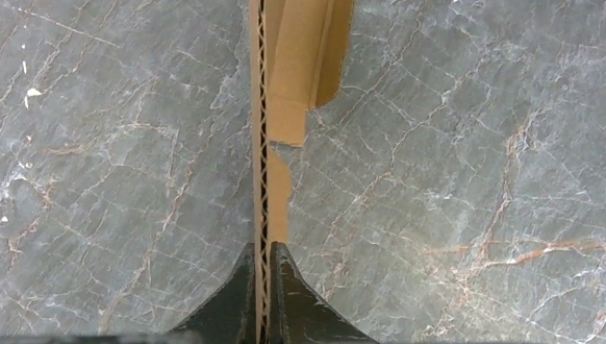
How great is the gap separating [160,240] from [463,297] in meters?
0.15

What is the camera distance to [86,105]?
0.24 metres

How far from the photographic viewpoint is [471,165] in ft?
0.74

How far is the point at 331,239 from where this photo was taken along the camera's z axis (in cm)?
21.9

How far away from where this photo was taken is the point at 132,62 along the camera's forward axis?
0.25 metres

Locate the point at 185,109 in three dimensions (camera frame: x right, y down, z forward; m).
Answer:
(-0.063, -0.033, 0.238)

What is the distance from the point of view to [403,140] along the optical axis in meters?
0.23

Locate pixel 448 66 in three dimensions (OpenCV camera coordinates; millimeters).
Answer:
(73, -54, 238)

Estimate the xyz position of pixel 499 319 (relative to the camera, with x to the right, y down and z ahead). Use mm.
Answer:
(89, 67, 207)

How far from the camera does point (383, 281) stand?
21.3 centimetres

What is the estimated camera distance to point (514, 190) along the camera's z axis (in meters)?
0.22

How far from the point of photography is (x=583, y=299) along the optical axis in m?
0.21

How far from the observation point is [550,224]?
0.22 m

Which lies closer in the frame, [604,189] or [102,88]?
[604,189]

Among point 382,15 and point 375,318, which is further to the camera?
point 382,15

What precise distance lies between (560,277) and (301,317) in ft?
0.57

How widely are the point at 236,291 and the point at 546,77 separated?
0.673 ft

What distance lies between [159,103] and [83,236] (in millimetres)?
80

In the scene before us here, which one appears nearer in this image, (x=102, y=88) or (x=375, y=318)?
(x=375, y=318)

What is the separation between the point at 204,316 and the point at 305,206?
0.14 metres

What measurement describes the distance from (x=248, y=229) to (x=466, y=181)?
0.11m
